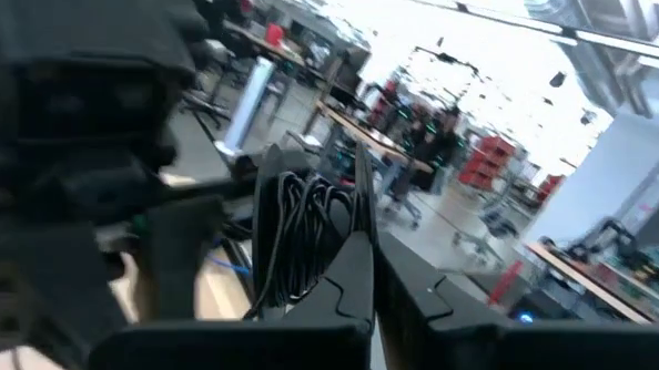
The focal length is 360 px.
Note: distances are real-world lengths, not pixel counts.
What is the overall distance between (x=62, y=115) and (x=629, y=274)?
3103mm

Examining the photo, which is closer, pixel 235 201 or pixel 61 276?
pixel 61 276

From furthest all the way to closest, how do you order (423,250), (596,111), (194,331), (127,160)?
(596,111)
(423,250)
(127,160)
(194,331)

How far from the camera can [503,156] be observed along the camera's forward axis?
15.313 feet

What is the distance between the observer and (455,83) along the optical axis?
3588 millimetres

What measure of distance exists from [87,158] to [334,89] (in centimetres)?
380.8

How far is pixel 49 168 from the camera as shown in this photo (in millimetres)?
118

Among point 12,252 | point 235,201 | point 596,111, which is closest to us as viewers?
point 12,252

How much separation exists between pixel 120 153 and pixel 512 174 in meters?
5.19

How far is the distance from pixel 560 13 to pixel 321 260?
4.30 meters

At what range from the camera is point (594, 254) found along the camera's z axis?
8.575ft

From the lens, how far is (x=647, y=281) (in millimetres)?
2310

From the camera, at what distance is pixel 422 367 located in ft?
0.20

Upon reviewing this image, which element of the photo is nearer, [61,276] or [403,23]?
[61,276]

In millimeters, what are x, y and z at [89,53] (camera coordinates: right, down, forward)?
(-67, -37, 101)

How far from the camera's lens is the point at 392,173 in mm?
3347

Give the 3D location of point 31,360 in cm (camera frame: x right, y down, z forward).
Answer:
(-27.7, 16.4, 33.5)

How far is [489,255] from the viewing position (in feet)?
13.41

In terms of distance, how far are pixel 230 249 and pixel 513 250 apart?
4.29m

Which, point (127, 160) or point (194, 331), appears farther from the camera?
point (127, 160)

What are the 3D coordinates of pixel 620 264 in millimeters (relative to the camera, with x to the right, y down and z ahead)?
(2009, 547, 2403)

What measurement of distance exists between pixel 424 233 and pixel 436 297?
398.6cm

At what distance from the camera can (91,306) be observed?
108 millimetres
